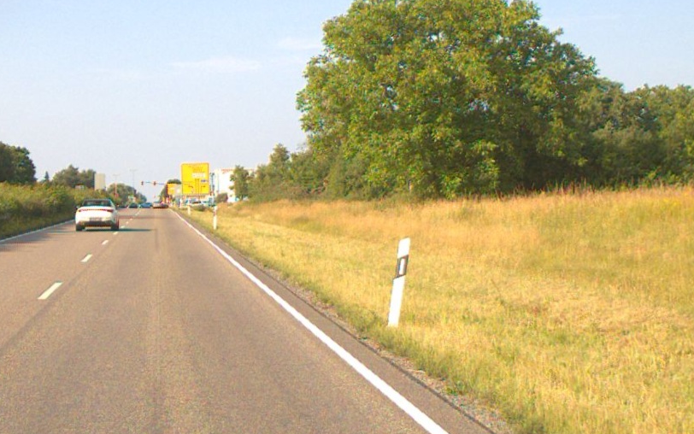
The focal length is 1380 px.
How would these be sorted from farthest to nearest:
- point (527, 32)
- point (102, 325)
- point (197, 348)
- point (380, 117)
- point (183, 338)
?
point (380, 117), point (527, 32), point (102, 325), point (183, 338), point (197, 348)

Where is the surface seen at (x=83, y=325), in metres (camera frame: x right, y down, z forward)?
(-3.16, 1.24, 16.37)

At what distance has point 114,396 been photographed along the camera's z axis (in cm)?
1054

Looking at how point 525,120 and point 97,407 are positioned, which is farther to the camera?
point 525,120

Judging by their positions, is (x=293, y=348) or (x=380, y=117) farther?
(x=380, y=117)

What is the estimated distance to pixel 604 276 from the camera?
23.6 metres

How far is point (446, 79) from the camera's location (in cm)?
5677

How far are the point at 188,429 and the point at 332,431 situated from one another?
3.23 feet

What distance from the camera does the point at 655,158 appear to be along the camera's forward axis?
65.7 meters

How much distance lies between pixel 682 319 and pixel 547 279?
6.65 meters

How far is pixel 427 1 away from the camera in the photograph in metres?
59.3

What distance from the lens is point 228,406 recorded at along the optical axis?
1023 centimetres

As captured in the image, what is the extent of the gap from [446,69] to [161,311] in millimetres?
42221

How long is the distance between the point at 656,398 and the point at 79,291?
13.0m

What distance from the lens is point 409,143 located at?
6087 centimetres

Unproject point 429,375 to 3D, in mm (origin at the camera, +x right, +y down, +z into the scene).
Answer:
(745, 1388, 12899)

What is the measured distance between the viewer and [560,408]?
32.7ft

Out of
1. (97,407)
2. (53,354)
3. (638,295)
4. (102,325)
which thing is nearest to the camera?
(97,407)

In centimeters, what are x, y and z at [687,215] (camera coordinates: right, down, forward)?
(714, -4, 3015)

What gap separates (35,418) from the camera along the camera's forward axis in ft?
30.5

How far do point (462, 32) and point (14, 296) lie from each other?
40.4 metres

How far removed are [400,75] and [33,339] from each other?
46.9m

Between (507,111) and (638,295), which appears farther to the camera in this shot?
(507,111)
